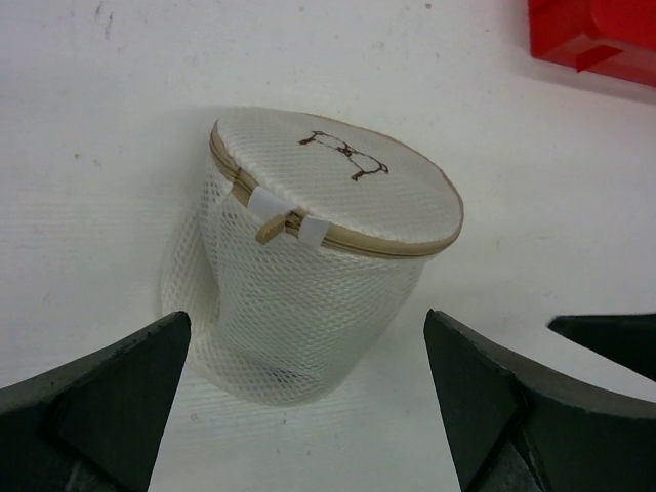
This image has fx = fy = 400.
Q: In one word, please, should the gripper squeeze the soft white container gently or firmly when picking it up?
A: Gently
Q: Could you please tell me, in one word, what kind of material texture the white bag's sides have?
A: Mesh
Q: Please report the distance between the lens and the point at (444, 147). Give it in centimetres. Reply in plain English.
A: Close to 36.8 cm.
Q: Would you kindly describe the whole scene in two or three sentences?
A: A soft white container with a tan zipper around its top sits on a pale, slightly marked surface. Dark gripper fingers reach in from the bottom of the view, and another dark, pointed object enters from the right. Part of a bright red object is visible in the top right corner.
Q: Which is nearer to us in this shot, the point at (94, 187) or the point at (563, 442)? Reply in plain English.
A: The point at (563, 442) is closest.
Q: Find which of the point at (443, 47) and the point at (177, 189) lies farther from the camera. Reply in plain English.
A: the point at (443, 47)
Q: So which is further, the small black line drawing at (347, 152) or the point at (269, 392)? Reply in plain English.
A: I think the point at (269, 392).
